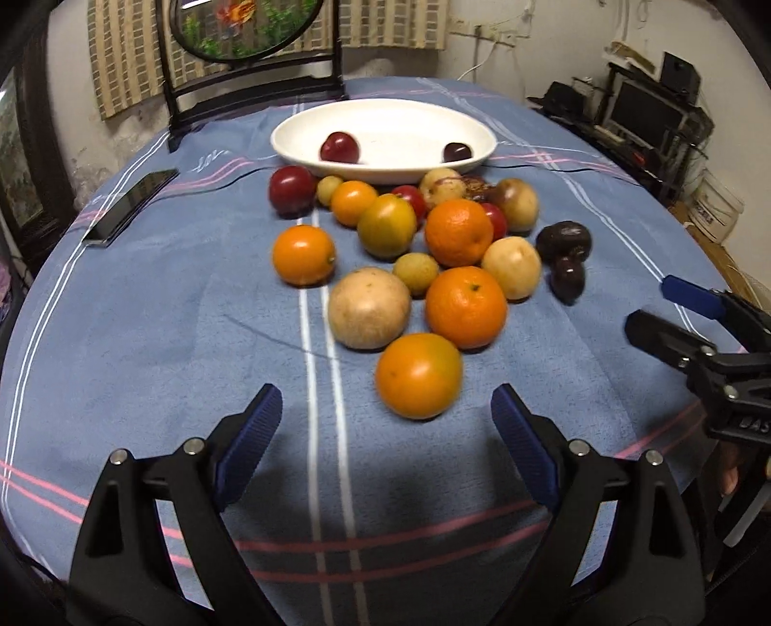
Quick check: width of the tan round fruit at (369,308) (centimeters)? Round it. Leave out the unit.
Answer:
4
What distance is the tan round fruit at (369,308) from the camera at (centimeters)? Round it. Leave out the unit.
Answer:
14
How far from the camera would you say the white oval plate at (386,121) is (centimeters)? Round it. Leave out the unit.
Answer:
36
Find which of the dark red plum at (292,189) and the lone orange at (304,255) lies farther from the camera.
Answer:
dark red plum
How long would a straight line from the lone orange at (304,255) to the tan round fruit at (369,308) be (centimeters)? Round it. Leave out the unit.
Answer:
5
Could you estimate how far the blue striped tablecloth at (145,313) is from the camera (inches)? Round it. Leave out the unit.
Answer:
6
